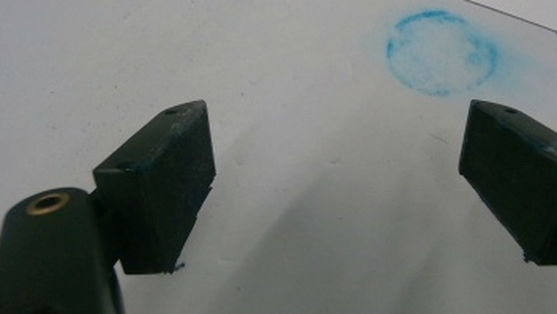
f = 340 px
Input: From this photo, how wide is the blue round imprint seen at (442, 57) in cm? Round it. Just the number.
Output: 5
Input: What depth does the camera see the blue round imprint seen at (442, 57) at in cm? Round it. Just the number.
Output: 15
